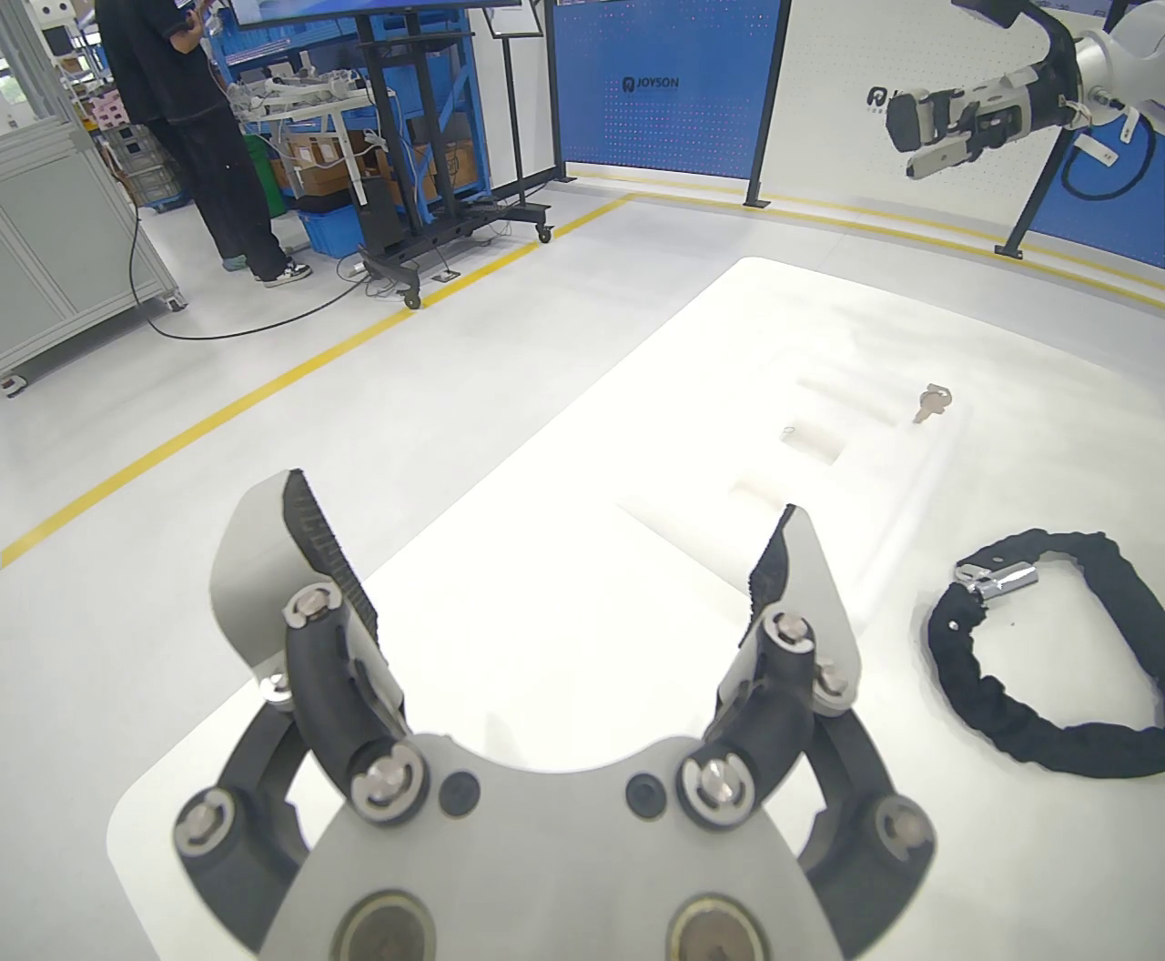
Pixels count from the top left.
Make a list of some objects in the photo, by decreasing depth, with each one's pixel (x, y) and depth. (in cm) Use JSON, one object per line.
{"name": "green bin", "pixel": [257, 146], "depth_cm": 260.8}
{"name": "blue plastic bin", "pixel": [337, 234], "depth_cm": 240.9}
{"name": "blue plastic bin", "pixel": [235, 46], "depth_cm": 240.1}
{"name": "cardboard box", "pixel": [308, 150], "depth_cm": 234.2}
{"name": "black monitor stand", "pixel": [460, 218], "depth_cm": 232.9}
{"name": "cardboard box", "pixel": [314, 180], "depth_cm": 230.2}
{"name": "metal key", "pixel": [936, 399], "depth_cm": 37.6}

